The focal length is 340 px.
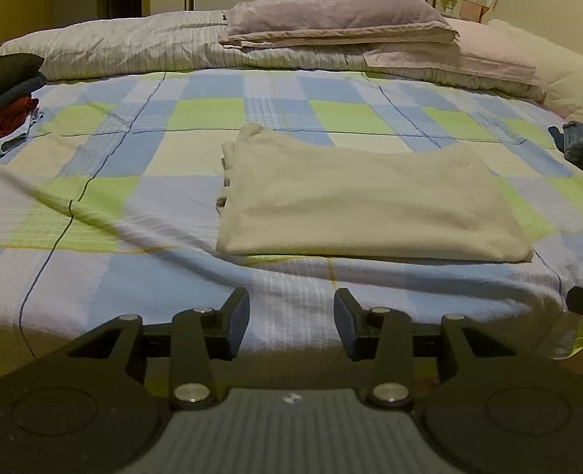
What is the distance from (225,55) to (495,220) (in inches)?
31.29

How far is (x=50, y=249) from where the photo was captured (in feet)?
0.977

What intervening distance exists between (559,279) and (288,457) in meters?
0.415

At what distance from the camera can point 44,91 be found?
710 millimetres

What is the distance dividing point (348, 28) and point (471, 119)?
44.5 cm

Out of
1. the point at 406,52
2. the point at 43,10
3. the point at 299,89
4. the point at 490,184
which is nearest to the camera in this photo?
the point at 490,184

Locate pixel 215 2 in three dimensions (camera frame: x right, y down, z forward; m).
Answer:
(-0.510, -1.553, 1.837)

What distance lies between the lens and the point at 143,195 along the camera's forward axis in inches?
15.26

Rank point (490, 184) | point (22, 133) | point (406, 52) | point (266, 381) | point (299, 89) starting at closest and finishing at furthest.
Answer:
point (266, 381), point (490, 184), point (22, 133), point (299, 89), point (406, 52)

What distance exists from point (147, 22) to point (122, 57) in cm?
34.9

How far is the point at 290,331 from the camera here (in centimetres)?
27.1

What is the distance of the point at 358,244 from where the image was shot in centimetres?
32.3

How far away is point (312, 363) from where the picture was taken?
0.273 metres

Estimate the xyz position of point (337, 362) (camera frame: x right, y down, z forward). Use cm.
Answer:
(3.9, 10.8, 27.7)

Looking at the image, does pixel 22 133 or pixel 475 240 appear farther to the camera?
pixel 22 133

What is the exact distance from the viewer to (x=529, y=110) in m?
0.913

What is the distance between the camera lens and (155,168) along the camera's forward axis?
1.459ft

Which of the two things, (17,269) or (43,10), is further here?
(43,10)

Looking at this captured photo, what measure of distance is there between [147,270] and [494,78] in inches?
47.63

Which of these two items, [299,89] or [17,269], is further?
[299,89]

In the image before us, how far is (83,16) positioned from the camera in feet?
7.652

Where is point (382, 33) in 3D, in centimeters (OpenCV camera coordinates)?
(27.6, -60.6, 86.2)

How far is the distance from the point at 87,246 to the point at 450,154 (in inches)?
19.75
